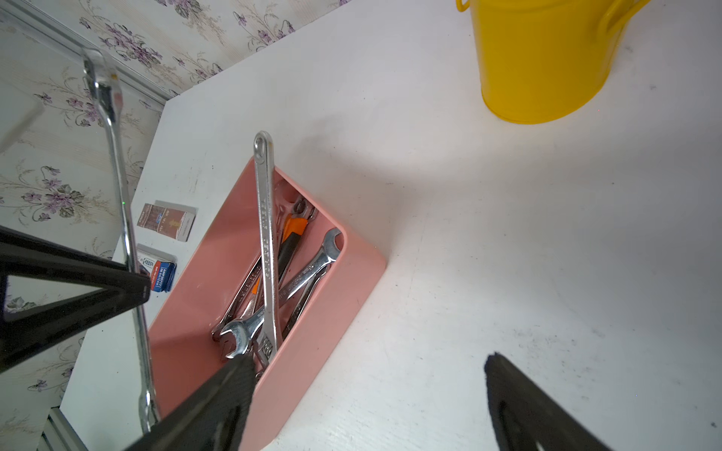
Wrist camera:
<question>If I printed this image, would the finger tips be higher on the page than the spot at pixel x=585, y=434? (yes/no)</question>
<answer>Yes.</answer>
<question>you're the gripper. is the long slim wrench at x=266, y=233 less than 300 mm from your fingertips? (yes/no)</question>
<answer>Yes.</answer>
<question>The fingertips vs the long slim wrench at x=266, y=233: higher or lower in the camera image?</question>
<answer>Lower.</answer>
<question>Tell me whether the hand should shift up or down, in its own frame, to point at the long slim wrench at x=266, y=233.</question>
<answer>Down.</answer>
